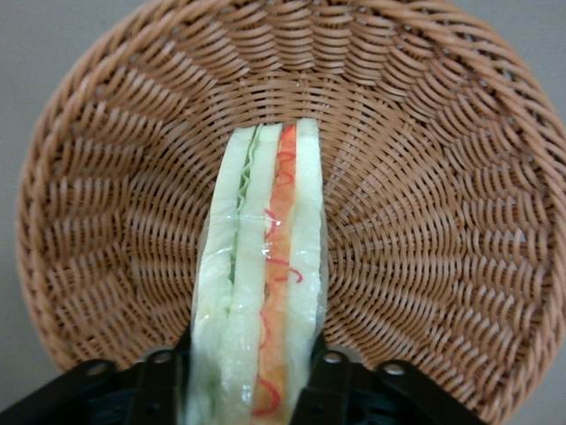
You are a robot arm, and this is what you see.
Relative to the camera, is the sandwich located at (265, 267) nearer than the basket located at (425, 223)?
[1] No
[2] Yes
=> 2
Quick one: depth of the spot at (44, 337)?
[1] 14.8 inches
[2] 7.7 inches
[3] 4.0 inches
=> 2
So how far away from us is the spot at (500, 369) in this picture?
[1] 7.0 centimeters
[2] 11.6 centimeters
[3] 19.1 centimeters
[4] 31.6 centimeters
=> 3
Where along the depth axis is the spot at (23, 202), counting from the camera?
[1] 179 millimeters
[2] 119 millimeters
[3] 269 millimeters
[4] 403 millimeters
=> 1
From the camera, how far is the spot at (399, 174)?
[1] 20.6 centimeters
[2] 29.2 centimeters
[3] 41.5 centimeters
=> 1
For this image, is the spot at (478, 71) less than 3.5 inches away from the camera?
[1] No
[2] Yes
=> 1
